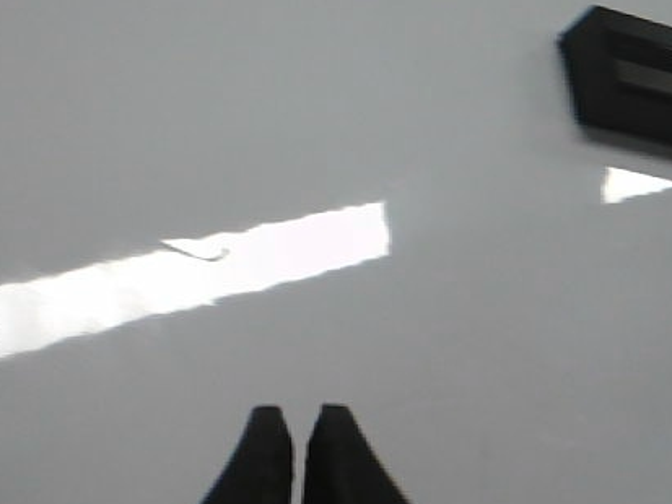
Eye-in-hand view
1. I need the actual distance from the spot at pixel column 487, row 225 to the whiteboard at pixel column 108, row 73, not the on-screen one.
The spot at pixel column 487, row 225 and the whiteboard at pixel column 108, row 73 are 14.5 cm apart.
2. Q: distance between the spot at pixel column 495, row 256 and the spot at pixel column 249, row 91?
The estimated distance from the spot at pixel column 249, row 91 to the spot at pixel column 495, row 256 is 10.7 cm.
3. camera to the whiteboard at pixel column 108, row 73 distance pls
Along the camera's viewing axis, the whiteboard at pixel column 108, row 73 is 26.7 cm out.
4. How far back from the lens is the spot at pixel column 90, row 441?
Relative to the camera, the spot at pixel column 90, row 441 sits at a depth of 21.4 cm.
